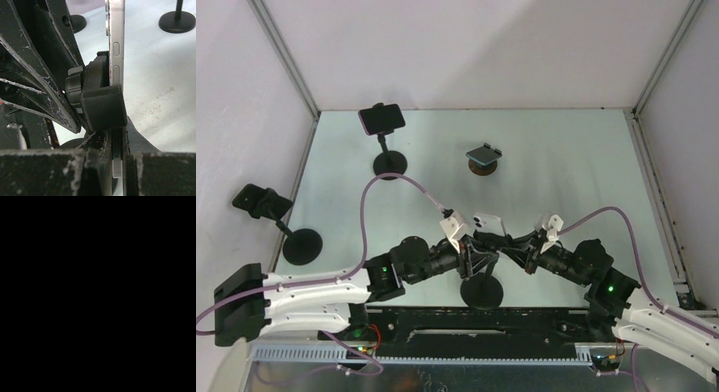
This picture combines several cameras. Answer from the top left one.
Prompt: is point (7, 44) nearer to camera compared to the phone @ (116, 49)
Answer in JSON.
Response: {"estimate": false}

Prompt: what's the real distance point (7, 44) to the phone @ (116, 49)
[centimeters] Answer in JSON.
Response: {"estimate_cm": 7.4}

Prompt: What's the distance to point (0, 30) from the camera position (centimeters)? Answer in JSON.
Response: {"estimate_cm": 11.8}

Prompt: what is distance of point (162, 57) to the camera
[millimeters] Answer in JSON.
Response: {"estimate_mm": 450}

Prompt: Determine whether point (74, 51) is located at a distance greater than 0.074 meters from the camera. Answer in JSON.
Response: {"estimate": true}

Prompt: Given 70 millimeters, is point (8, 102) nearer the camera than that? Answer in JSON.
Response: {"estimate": false}

